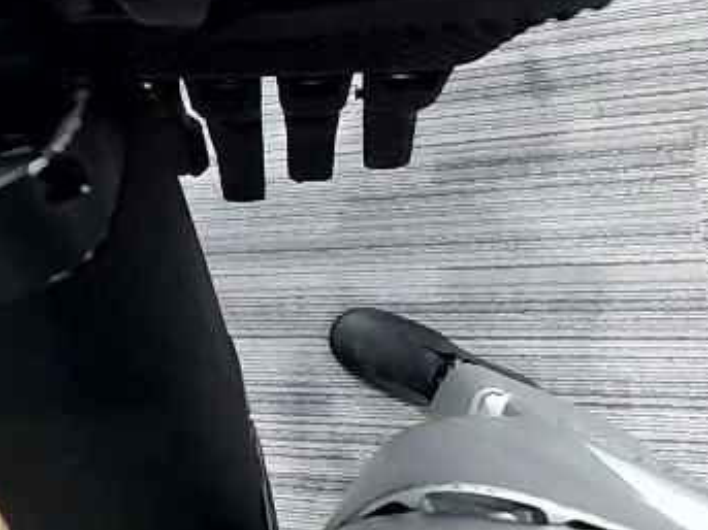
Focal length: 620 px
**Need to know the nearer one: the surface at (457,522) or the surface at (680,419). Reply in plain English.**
Of the surface at (457,522) and the surface at (680,419), the one in front from the camera's view is the surface at (457,522).

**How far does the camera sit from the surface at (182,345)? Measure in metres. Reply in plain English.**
Looking through the camera, the surface at (182,345) is about 0.078 meters away.

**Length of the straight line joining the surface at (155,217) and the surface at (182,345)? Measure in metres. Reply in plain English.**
A straight line from the surface at (155,217) to the surface at (182,345) would be 0.018 meters long.

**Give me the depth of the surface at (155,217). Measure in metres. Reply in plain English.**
The camera's distance to the surface at (155,217) comes out to 0.072 meters.

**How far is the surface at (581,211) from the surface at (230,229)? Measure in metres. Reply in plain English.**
The vector from the surface at (581,211) to the surface at (230,229) has a length of 0.315 meters.

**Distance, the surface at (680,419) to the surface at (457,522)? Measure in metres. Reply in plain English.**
The direct distance between the surface at (680,419) and the surface at (457,522) works out to 0.504 meters.

